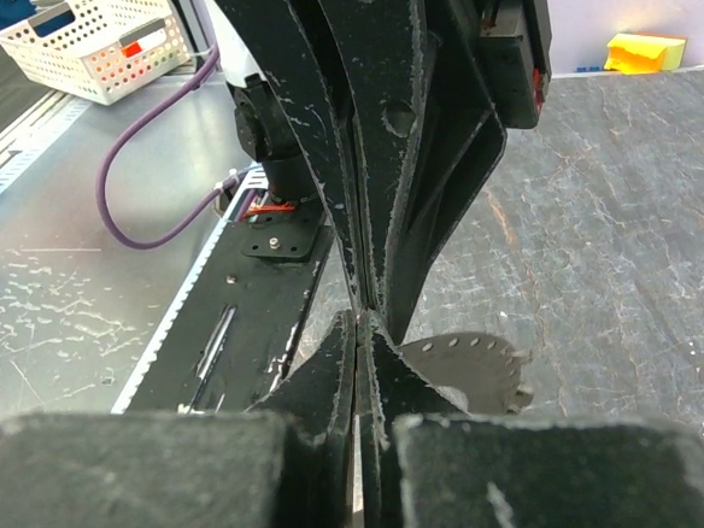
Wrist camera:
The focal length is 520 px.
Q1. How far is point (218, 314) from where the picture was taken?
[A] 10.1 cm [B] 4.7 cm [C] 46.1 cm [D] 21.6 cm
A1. C

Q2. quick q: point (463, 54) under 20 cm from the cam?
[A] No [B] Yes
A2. B

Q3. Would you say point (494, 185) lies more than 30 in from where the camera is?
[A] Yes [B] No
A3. B

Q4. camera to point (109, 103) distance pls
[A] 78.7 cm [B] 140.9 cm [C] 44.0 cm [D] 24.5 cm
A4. A

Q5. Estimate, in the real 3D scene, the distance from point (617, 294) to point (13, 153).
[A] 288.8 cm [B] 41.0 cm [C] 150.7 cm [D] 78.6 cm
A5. D

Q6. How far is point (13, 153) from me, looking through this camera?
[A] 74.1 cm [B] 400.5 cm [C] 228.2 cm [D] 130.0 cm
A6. A

